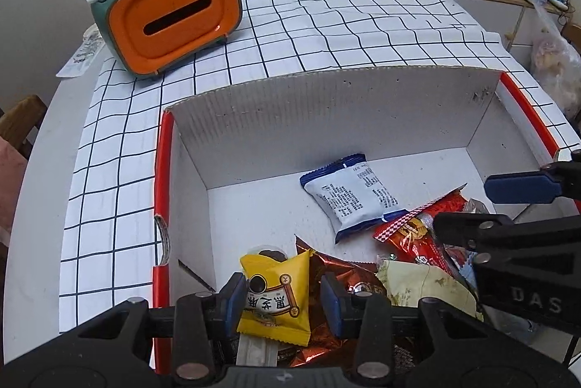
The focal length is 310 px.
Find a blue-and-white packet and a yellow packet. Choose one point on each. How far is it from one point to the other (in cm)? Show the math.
Blue-and-white packet: pixel (352, 200), depth ~ 24.6 cm
Yellow packet: pixel (276, 298), depth ~ 17.0 cm
Gap in the image plane ~ 8.3 cm
Depth gap = 24.6 - 17.0 = 7.6 cm
Straight-line distance = sqrt(gap in the image plane**2 + depth gap**2) = sqrt(8.3**2 + 7.6**2) = 11.3 cm
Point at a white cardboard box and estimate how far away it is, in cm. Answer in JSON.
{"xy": [328, 116], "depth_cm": 23.6}
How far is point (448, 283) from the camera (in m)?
0.168
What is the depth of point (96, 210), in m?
0.291
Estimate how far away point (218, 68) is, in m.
0.386
